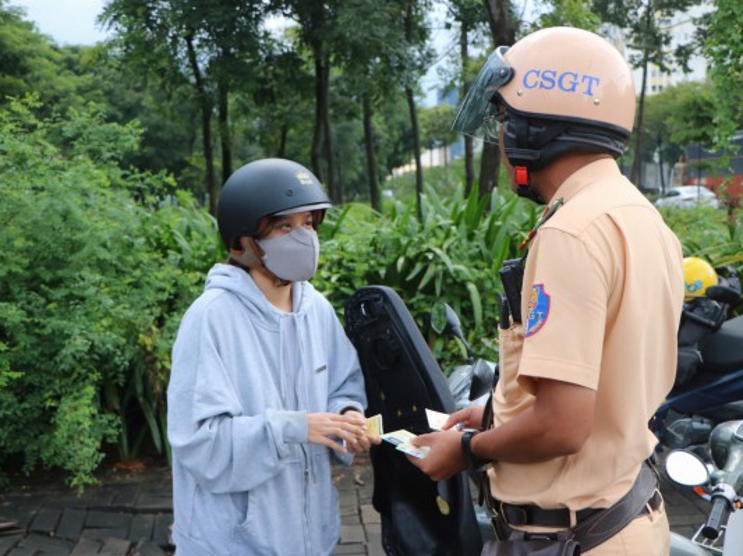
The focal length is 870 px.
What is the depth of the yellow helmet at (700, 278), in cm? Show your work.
Opposite edges: (689, 256), (689, 301)
True size ≈ 21.8 cm
Size in pixels = 301 − 256 = 45 px
Depth = focal length × true size ÷ size in pixels = 870 × 21.8 ÷ 45 = 421.5 cm
